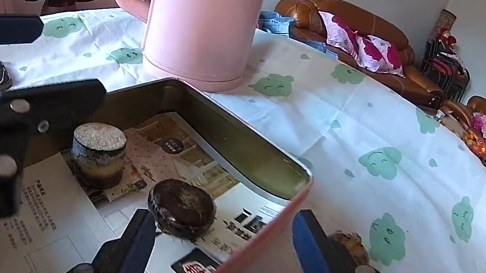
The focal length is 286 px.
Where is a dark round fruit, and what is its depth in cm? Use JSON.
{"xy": [182, 204], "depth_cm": 16.0}
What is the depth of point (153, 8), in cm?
31.5
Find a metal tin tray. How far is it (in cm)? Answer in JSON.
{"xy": [251, 141], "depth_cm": 21.3}
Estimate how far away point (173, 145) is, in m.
0.239
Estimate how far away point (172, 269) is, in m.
0.153
